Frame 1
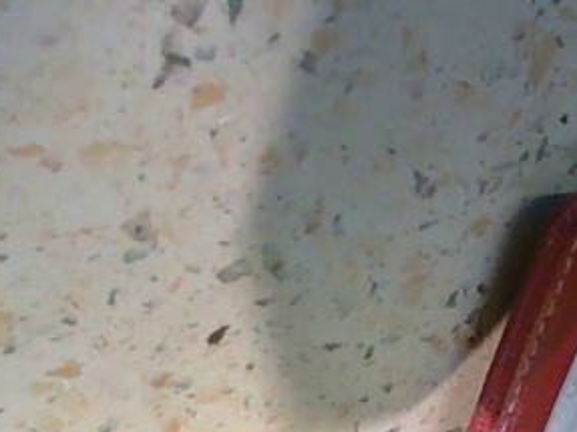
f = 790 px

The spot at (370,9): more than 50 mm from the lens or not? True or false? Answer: true
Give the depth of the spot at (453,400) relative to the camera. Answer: 103 mm
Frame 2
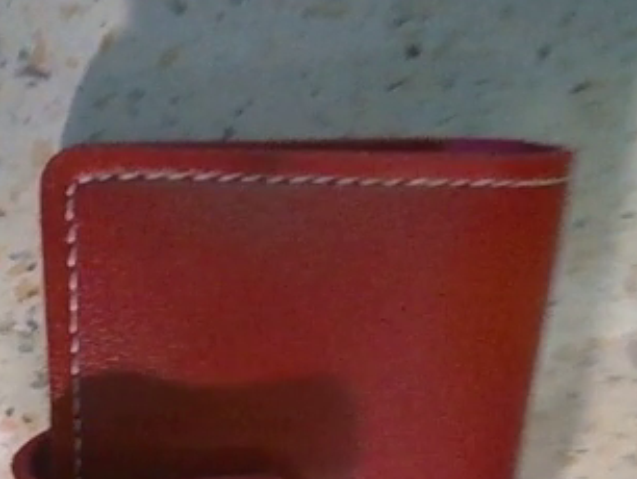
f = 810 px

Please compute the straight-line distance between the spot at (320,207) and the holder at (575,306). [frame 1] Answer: 42 mm
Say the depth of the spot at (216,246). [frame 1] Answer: 72 mm
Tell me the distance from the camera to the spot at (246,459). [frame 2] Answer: 108 mm
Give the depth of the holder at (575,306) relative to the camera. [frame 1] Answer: 97 mm
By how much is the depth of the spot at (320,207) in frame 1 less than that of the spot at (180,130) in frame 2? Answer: 38 mm
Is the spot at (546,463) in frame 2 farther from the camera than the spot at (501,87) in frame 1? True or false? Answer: true
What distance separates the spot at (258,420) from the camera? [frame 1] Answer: 85 mm
